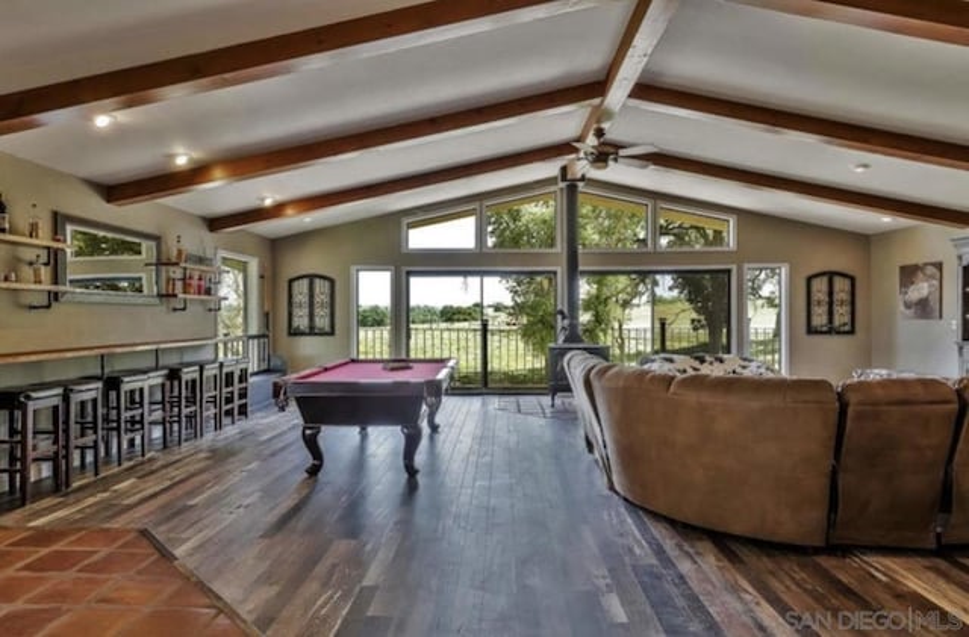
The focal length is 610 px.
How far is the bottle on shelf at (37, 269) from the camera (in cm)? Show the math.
Opposite edges: (35, 254), (41, 284)
Real span ≈ 23.4 cm
Span in pixels = √((41 - 35)² + (284 - 254)²) = 31 px
Distance = focal length · real span / span in pixels = 610 · 23.4 / 31 = 460.5 cm
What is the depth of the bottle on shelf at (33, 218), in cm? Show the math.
Opposite edges: (32, 202), (34, 239)
Real span ≈ 27.9 cm
Span in pixels = √((34 - 32)² + (239 - 202)²) = 37 px
Distance = focal length · real span / span in pixels = 610 · 27.9 / 37 = 460.0 cm
